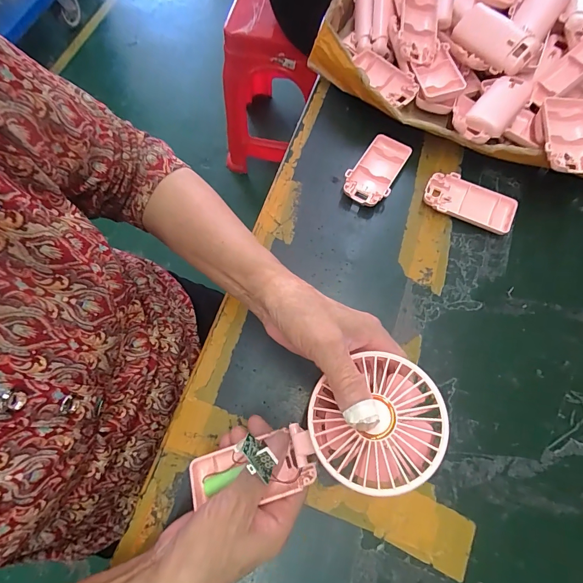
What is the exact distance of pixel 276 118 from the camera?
4.863 ft

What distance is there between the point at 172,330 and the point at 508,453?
336 millimetres

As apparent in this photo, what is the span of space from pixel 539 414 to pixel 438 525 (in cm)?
13.6

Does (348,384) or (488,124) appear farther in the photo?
(488,124)

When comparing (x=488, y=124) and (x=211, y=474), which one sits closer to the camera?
(x=211, y=474)

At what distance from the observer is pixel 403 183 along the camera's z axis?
421 millimetres

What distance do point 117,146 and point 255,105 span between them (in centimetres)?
134.9

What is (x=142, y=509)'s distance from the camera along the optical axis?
0.297 meters

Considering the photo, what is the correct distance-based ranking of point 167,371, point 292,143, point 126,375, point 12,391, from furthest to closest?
point 292,143 > point 167,371 > point 126,375 > point 12,391

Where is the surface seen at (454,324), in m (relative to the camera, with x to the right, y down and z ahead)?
(0.161, 0.033, 0.353)

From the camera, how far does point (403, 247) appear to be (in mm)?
383

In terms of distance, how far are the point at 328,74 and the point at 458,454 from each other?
444mm

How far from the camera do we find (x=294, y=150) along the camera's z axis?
43.6cm

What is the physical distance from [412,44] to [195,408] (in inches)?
18.79

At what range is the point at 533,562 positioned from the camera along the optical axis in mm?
284

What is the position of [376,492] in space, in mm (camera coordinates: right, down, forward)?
(50, 119, 212)

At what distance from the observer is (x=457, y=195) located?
0.403 meters

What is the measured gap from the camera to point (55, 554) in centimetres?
35.6

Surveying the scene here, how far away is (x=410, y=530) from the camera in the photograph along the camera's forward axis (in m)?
0.292

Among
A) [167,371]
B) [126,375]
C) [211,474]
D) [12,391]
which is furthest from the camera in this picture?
[167,371]

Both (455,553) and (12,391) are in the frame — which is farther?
(455,553)

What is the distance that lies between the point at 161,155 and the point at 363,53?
30.3 cm

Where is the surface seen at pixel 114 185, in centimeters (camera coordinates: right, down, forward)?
(-15.0, -9.0, 30.2)
